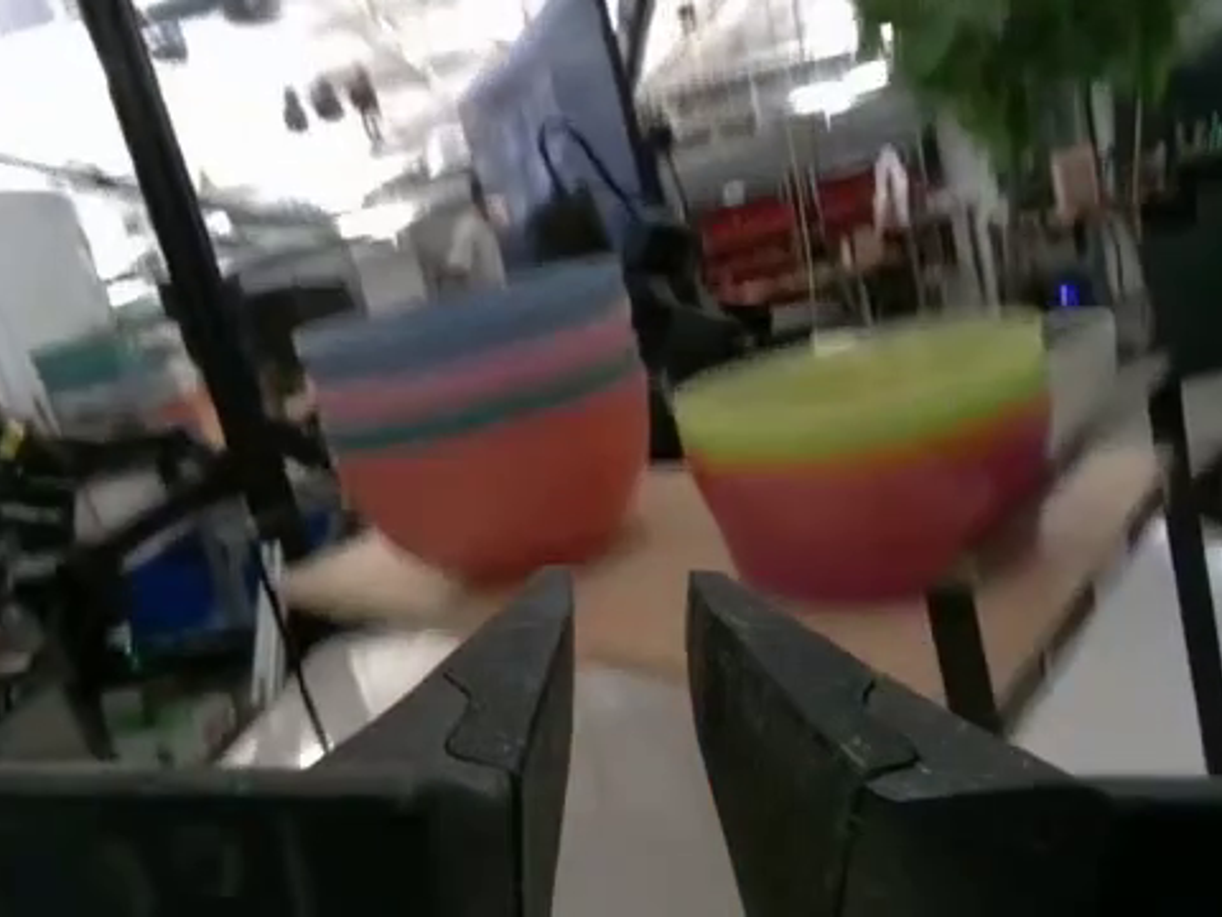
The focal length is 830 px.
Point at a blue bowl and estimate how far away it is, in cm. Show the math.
Location: (558, 296)
Edges: (303, 364), (622, 285)
Apparent size = √((622 − 303)² + (364 − 285)²) = 329 px
Real size ≈ 14.2 cm
Depth = focal length × real size ÷ apparent size = 830 × 14.2 ÷ 329 = 35.8 cm
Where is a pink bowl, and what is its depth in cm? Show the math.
Location: (846, 531)
Edges: (726, 540), (1032, 487)
Apparent size = √((1032 − 726)² + (540 − 487)²) = 311 px
Real size ≈ 9.2 cm
Depth = focal length × real size ÷ apparent size = 830 × 9.2 ÷ 311 = 24.6 cm
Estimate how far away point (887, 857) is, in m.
0.060
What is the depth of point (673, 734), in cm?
46.5
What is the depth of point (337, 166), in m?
3.840
